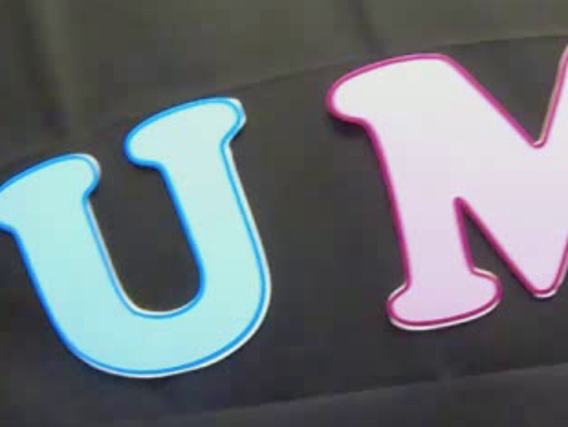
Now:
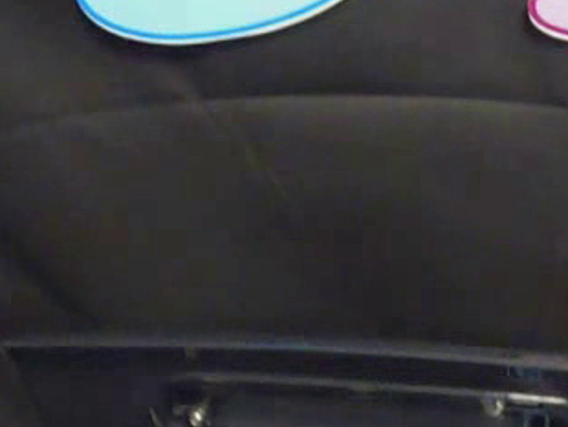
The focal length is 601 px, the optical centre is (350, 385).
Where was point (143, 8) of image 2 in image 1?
[115, 350]
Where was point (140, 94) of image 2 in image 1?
[132, 411]
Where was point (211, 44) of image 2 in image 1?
[172, 376]
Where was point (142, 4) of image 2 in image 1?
[113, 347]
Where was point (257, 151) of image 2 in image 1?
out of view
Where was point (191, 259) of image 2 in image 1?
out of view
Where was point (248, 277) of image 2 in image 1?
out of view
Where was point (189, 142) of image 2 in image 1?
out of view
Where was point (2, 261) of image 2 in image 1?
out of view
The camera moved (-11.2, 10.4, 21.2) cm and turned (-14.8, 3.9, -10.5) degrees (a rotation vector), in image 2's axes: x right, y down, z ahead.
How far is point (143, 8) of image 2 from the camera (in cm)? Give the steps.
Same point in image 1: (115, 350)
Lens distortion: too large to triangulate
Estimated depth ≈ 39.5 cm
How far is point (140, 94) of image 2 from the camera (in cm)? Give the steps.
Same point in image 1: (132, 411)
Lens distortion: too large to triangulate
Estimated depth ≈ 45.5 cm
